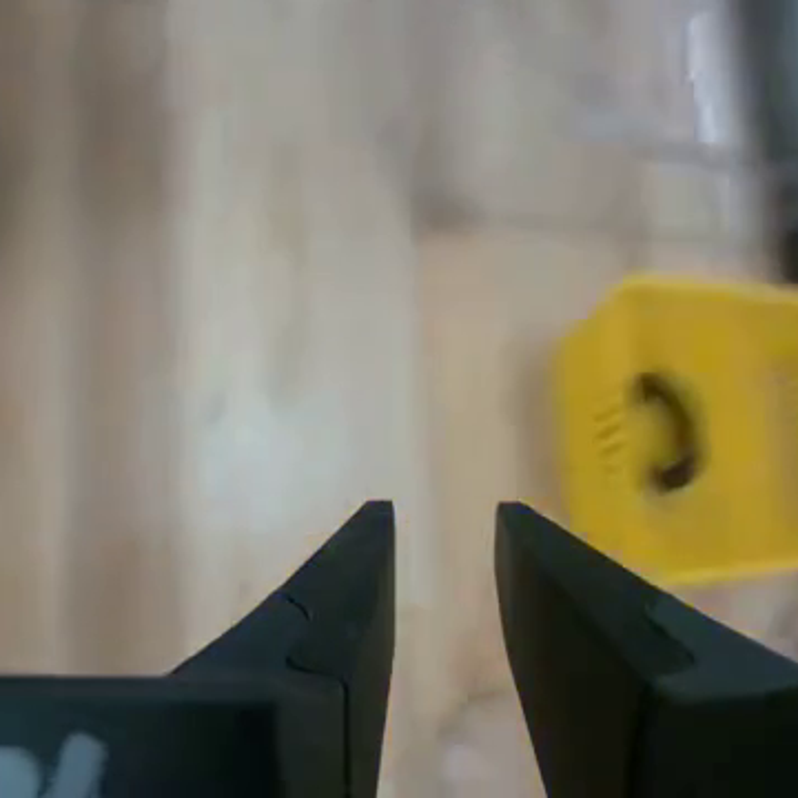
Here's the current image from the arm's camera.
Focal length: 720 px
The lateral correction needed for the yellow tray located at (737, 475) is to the right.
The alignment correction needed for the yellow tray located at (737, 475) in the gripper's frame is 16 cm right and 10 cm down.
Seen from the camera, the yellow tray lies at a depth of 34 cm.
